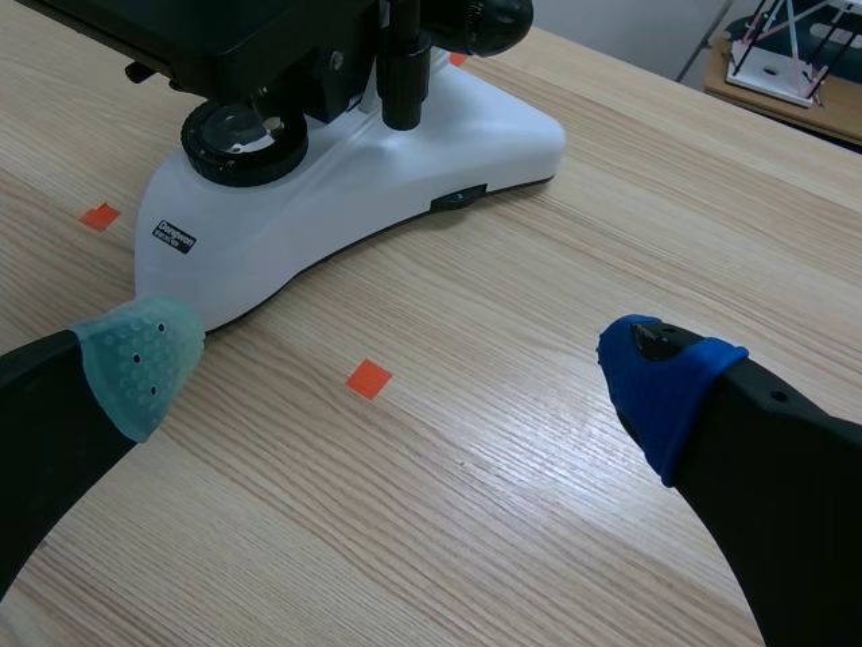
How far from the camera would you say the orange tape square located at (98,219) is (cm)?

By my estimate, the orange tape square located at (98,219) is 34.6 centimetres from the camera.

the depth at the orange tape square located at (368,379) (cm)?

The camera depth at the orange tape square located at (368,379) is 30.5 centimetres.

